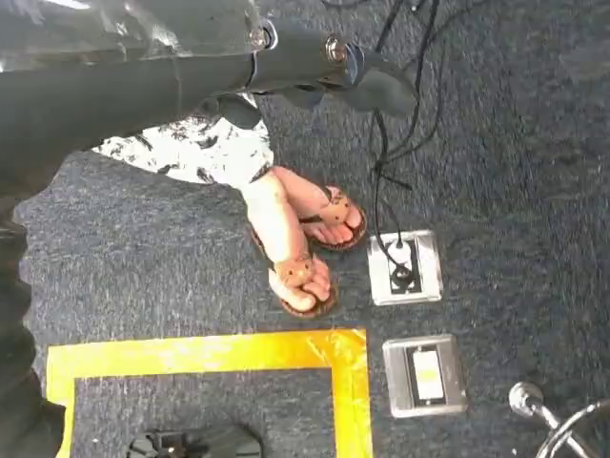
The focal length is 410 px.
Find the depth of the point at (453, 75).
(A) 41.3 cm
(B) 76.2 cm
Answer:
B
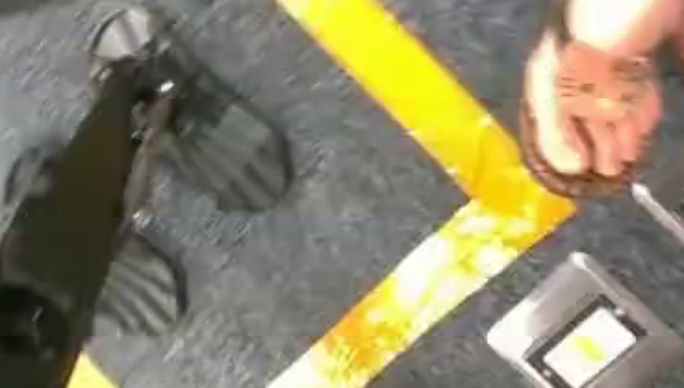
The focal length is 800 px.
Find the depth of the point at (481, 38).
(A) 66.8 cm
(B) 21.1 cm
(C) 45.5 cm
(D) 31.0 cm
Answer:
A
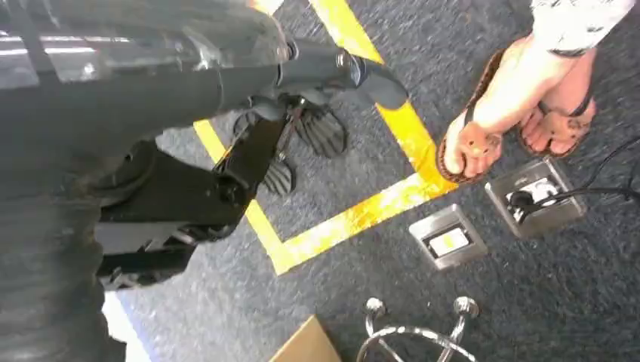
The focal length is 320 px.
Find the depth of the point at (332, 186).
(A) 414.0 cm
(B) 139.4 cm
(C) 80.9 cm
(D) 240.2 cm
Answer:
C
